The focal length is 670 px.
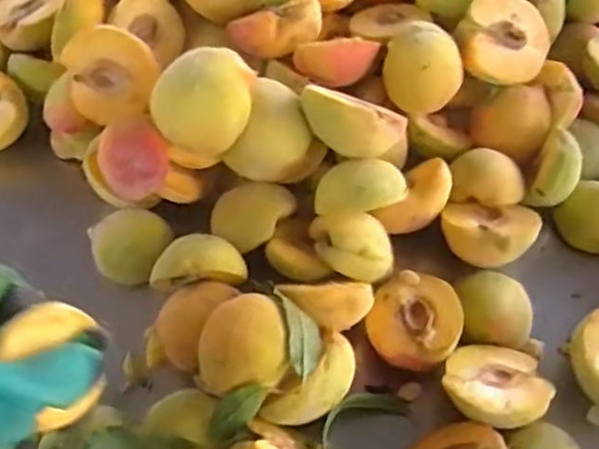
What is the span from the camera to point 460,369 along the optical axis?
0.399 meters

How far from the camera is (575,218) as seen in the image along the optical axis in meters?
0.490

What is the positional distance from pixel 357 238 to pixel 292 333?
0.092 meters

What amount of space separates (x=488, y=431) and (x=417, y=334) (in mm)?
71

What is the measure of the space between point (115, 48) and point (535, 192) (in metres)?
0.312

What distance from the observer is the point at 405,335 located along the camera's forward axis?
1.364 ft

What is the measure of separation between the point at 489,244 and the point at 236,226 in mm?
172

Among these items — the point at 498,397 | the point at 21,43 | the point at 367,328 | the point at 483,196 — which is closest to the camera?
the point at 498,397

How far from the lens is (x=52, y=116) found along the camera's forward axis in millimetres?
515

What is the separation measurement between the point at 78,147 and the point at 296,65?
17.8 cm

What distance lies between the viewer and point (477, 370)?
401 mm

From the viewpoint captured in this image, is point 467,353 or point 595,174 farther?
point 595,174

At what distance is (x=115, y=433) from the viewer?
368 millimetres

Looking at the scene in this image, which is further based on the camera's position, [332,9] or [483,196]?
[332,9]

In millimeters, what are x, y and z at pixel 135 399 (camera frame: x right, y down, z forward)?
(-103, 111, 426)

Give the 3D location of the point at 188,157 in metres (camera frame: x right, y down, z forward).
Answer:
(-0.075, -0.045, 0.459)

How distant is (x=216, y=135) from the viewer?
43.1 cm

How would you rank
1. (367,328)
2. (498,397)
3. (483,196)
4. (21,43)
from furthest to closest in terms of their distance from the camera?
(21,43) → (483,196) → (367,328) → (498,397)

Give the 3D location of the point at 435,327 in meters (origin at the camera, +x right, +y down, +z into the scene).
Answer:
(0.085, 0.064, 0.417)

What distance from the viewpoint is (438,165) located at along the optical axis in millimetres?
467

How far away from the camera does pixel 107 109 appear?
482mm

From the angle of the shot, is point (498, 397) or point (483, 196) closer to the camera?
point (498, 397)

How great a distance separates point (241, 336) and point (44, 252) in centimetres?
18.9
